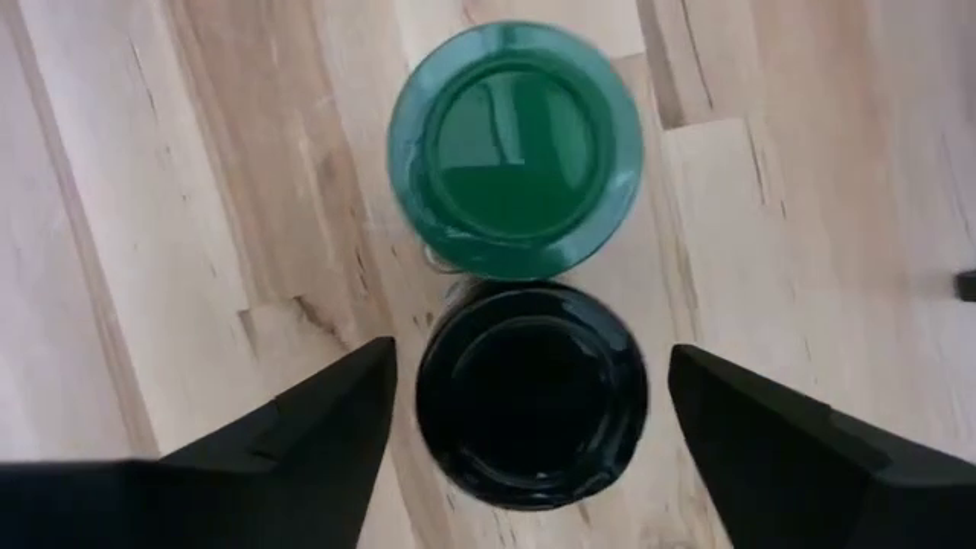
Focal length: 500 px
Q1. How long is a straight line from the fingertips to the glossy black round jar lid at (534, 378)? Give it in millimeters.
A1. 23

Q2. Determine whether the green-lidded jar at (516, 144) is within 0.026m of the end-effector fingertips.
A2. no

